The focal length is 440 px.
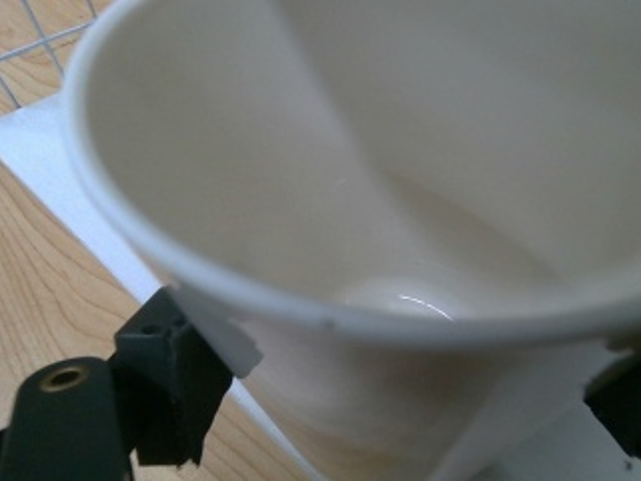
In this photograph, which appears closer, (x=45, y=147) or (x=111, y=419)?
(x=111, y=419)

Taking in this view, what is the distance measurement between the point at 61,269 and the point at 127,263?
3.7cm

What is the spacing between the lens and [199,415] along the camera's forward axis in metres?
0.074

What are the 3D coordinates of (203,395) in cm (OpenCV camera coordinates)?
(-2.0, 2.6, 7.6)

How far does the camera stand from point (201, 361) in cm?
7.5

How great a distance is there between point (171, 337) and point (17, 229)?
15.8 centimetres

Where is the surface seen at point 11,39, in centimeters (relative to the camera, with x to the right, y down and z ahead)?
(-18.9, -12.4, 28.3)

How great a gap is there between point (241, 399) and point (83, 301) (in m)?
0.074

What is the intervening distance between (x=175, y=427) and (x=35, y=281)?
0.435ft

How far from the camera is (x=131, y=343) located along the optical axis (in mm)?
70

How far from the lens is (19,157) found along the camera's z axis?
19.2 cm

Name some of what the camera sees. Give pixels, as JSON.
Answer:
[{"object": "white cup", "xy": [433, 201]}]

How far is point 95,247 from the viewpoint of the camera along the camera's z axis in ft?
0.532

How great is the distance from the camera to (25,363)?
0.152 metres

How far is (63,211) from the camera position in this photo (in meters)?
0.173

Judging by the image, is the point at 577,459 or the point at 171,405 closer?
the point at 171,405

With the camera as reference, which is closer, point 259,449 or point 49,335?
point 259,449

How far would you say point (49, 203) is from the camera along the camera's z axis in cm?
17.6
